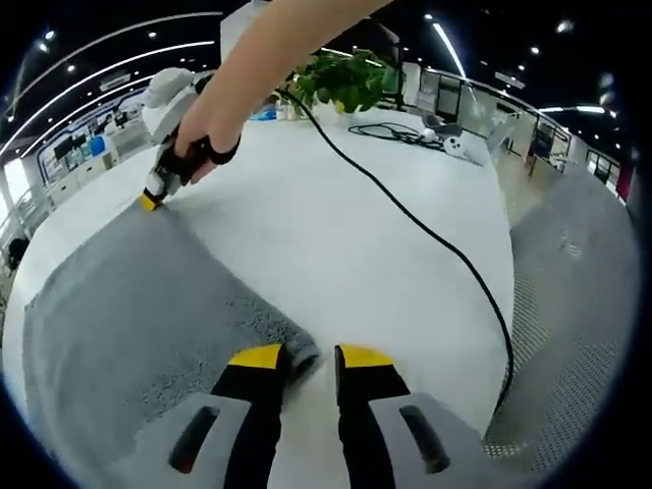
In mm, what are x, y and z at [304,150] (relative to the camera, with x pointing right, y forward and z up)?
(-34, 418, 203)

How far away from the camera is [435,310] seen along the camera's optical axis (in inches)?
5.73

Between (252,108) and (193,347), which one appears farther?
(252,108)

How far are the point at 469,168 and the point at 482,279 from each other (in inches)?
16.57

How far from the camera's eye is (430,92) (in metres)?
4.400

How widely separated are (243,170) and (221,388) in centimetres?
34.5

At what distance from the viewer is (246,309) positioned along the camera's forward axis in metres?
0.137

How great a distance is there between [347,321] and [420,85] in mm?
6938

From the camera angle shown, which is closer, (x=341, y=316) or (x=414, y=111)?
(x=341, y=316)

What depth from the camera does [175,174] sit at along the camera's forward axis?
207 millimetres

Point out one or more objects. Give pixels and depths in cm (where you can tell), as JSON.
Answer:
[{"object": "black cable", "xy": [432, 232]}, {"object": "white table", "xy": [387, 255], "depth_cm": 19.0}, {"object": "grey towel", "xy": [132, 316]}]

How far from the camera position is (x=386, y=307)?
0.489 feet

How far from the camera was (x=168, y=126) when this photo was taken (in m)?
0.159

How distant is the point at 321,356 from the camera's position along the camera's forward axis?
0.122 m

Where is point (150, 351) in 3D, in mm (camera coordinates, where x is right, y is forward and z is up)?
(-117, 101, -72)

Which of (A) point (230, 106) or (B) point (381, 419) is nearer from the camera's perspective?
(B) point (381, 419)

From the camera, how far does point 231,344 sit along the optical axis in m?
0.116

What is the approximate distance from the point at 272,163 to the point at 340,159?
0.125 m
